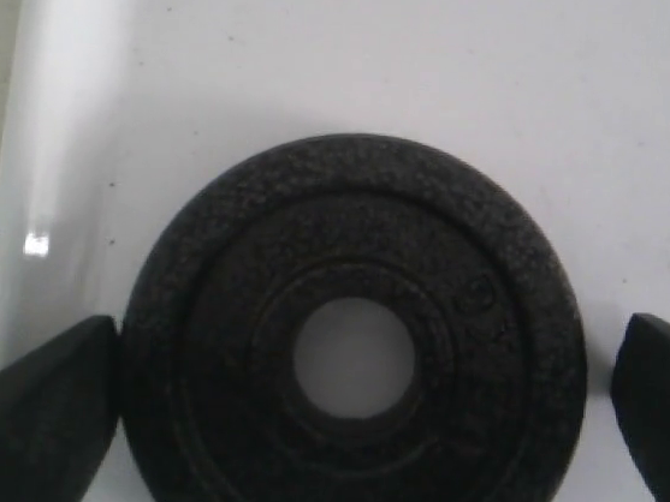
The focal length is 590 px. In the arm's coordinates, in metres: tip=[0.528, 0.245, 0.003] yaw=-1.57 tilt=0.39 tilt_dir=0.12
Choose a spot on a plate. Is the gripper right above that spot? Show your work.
Plate: at (478, 335)
Spot straight below the gripper: (377, 353)
Gap right in the image ≈ 0.020 m
Gap up in the image ≈ 0.007 m
Image right, in the arm's axes = (cos(yaw), sin(yaw)) = (cos(-1.57), sin(-1.57)) = (0.001, -1.000)
Image up, in the arm's axes = (-sin(yaw), cos(yaw)) = (1.000, 0.001)
Move = gap right × image right + gap up × image up = 0.020 × (0.001, -1.000) + 0.007 × (1.000, 0.001) = (0.007, -0.020) m
Target = tip + move = (0.528, 0.245) + (0.007, -0.020) = (0.535, 0.225) m
Distance to move = √(0.007² + (-0.020)²) = 0.021 m
Lined up (within 0.02 m)? 0.021 ≥ 0.02, so no
